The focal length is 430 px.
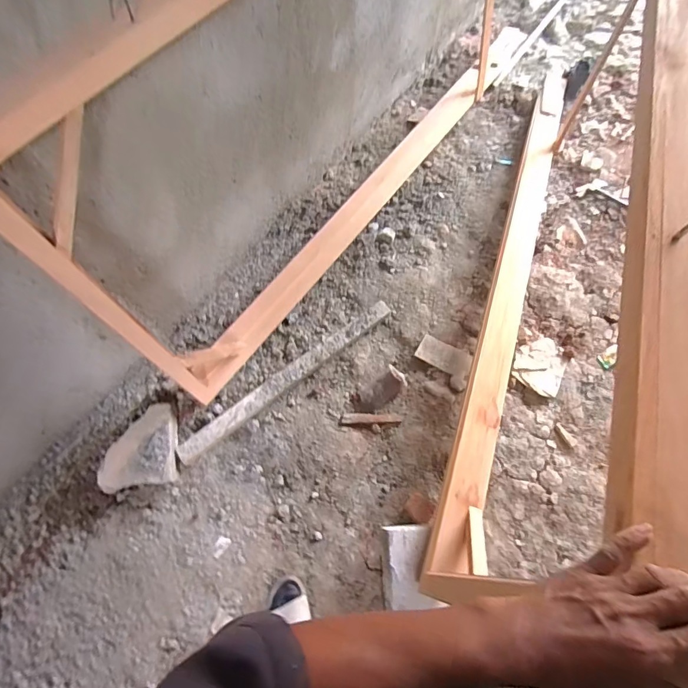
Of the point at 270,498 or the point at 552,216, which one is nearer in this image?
the point at 270,498

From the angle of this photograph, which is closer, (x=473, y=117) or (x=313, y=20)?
(x=313, y=20)

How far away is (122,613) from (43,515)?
1.180 feet

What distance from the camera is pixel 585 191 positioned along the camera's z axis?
5.782ft

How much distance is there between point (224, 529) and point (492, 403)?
0.848 m

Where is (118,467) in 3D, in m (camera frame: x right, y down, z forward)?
(-0.644, 0.353, 1.223)

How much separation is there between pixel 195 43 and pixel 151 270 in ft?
1.852

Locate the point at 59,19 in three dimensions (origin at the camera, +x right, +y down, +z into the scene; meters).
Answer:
(-0.483, -0.549, 0.725)

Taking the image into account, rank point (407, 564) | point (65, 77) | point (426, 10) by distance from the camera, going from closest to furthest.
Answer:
point (65, 77) → point (407, 564) → point (426, 10)

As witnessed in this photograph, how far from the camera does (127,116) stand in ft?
2.894

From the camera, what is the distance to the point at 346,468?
129.8 centimetres

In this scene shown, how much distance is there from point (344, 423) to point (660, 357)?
1027 millimetres

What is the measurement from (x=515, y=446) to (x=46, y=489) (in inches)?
54.75

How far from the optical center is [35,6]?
695mm

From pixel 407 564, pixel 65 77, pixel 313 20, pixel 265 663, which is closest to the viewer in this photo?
pixel 265 663

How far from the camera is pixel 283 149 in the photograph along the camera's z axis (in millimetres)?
1381

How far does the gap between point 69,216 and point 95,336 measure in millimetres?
474

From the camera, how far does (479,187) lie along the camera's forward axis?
174.9cm

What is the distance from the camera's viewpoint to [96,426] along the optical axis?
128.8 cm

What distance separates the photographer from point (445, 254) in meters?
1.631

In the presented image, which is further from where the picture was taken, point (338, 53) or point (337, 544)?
point (338, 53)

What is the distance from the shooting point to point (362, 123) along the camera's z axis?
1.698m

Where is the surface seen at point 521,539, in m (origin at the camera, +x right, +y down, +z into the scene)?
(0.507, 0.561, 1.225)
